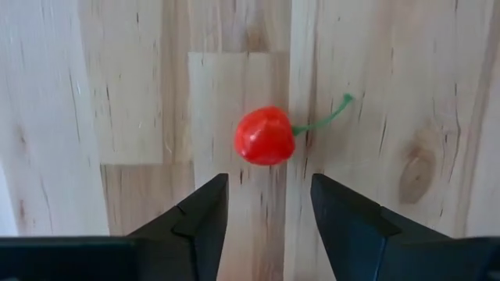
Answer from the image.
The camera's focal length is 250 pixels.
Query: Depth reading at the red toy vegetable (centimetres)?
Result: 10.0
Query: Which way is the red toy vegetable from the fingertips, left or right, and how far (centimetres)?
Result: left 0.5
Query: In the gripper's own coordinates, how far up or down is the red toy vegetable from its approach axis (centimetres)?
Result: up 2.1
